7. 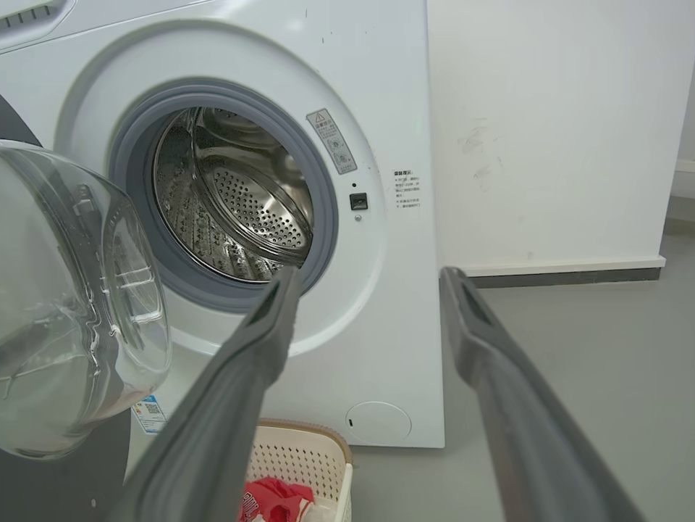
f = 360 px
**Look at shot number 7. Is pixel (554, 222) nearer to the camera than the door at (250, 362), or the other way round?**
The door at (250, 362)

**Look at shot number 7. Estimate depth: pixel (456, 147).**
97.7 cm

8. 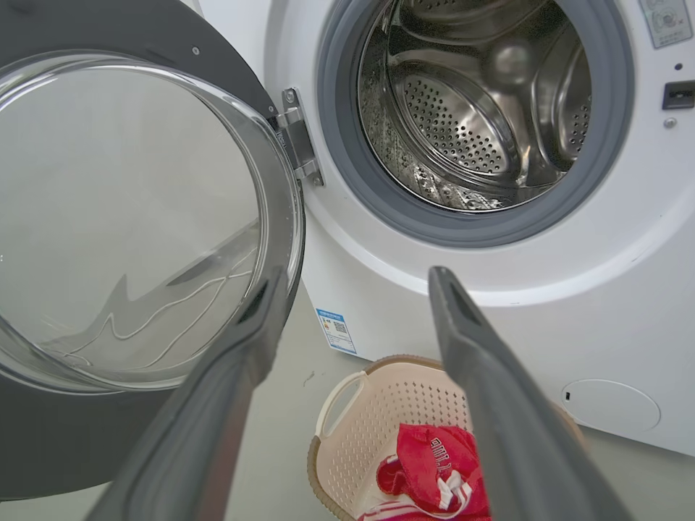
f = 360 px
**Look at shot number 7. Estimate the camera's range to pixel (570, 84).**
85.6 cm

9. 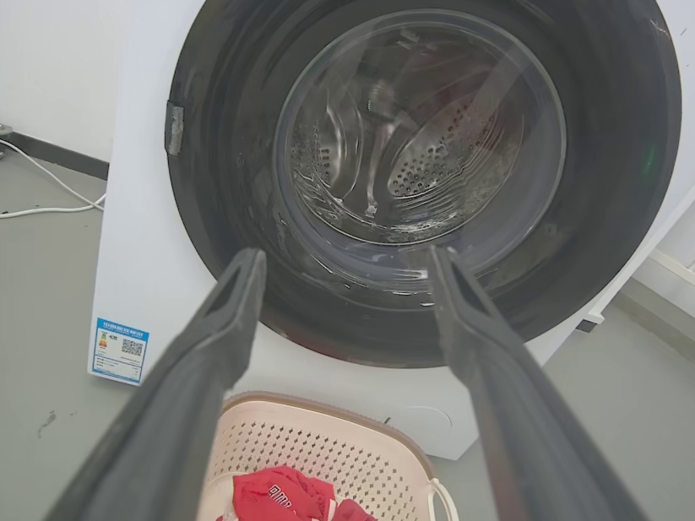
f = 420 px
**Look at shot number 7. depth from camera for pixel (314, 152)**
46.5 cm

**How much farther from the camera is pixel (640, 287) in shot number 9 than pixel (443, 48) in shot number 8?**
94.3 cm

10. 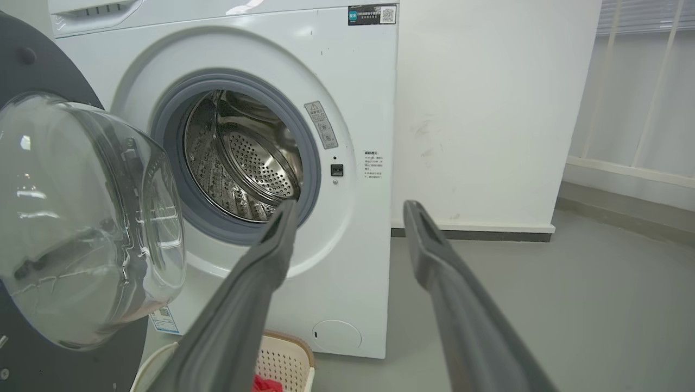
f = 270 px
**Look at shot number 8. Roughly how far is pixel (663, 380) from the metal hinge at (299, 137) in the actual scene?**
56.0 cm

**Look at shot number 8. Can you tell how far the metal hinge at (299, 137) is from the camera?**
51.8 cm

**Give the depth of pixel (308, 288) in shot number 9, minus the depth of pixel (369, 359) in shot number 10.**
-16.8 cm

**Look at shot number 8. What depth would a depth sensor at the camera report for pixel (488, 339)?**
8.6 cm

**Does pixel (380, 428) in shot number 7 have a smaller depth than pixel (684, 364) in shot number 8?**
No

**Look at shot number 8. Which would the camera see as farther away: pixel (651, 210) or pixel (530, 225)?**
Pixel (530, 225)

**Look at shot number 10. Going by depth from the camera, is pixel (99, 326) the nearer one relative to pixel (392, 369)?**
Yes

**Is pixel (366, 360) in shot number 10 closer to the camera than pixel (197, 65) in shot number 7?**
No

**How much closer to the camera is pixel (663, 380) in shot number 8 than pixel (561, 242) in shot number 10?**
67.8 cm

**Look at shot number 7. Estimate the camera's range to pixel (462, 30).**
85.2 cm

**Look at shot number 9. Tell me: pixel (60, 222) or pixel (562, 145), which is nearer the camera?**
Pixel (562, 145)

